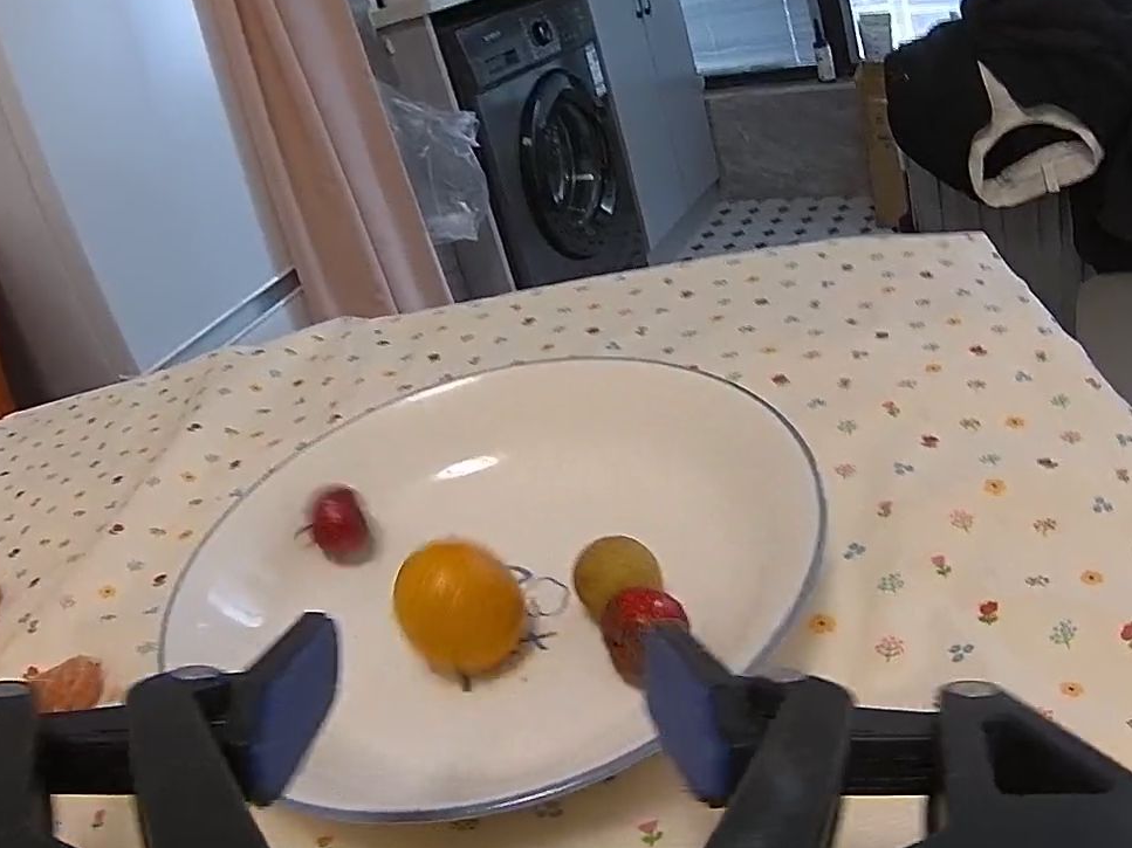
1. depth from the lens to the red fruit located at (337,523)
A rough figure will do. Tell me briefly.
302 millimetres from the camera.
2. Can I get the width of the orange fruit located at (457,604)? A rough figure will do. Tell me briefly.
Looks like 41 millimetres.
